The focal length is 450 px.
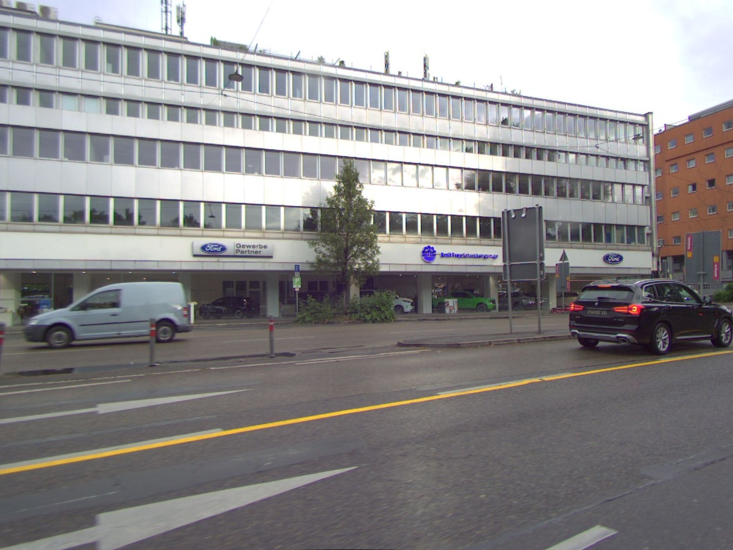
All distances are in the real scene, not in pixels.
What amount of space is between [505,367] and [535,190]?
32.2 m

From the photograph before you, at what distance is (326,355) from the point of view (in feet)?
31.2

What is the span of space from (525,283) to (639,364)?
4715cm

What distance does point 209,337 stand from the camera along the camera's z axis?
1388 cm

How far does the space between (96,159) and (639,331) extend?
2787 centimetres

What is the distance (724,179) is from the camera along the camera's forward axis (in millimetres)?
70148

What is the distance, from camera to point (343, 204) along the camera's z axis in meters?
26.7

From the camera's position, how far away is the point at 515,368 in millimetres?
8063

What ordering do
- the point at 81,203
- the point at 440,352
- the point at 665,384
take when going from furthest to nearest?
the point at 81,203
the point at 440,352
the point at 665,384

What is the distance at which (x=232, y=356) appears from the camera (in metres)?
9.70

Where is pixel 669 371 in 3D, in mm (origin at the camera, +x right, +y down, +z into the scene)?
(5080, 1550, 7729)

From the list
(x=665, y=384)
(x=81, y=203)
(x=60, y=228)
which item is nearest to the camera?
(x=665, y=384)

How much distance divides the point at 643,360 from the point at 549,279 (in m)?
34.4

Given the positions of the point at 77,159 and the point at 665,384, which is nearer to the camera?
the point at 665,384

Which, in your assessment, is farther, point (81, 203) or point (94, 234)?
point (81, 203)

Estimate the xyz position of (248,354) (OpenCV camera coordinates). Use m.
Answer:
(-2.60, 1.68, 9.80)

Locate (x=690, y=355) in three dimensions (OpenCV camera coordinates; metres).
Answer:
(6.45, 1.55, 9.19)

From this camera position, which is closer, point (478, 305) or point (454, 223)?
point (478, 305)

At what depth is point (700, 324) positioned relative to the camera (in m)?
11.3

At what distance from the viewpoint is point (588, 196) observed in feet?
127

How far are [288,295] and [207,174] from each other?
13.4m

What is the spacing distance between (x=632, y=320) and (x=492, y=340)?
3308 millimetres

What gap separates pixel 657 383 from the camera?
22.4 feet
